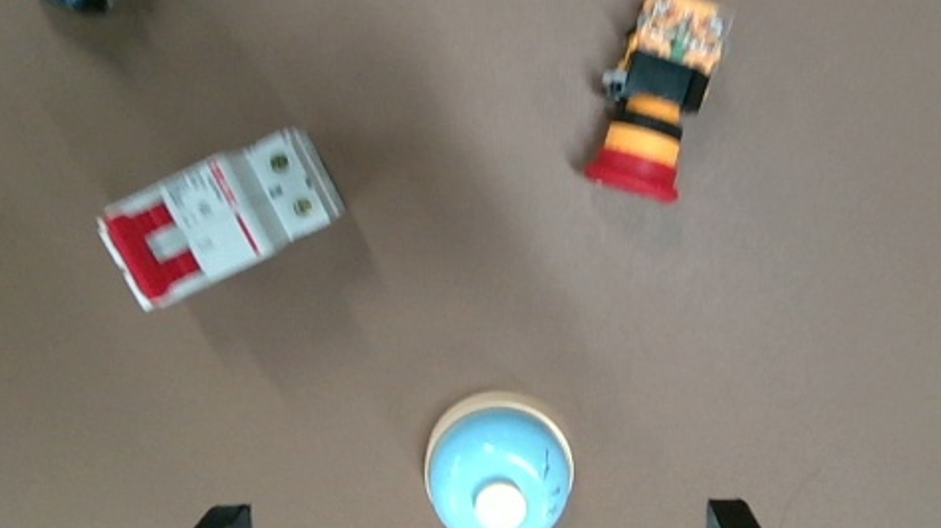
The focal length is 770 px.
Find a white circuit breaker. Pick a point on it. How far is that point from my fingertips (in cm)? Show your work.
Where the fingertips would meet: pixel (480, 515), depth ≈ 16.4 cm
White circuit breaker: pixel (219, 217), depth ≈ 25.3 cm
Forward = object depth − fingertip depth = 25.3 − 16.4 = 8.9 cm
Right of the fingertips ≈ -9.2 cm
Down from the fingertips ≈ -6.6 cm
Total distance = √(forward² + right² + down²) = √(8.9² + (-9.2)² + (-6.6)²) = 14.4 cm
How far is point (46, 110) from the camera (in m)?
0.304
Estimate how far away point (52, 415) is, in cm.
32.5
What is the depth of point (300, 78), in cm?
30.8
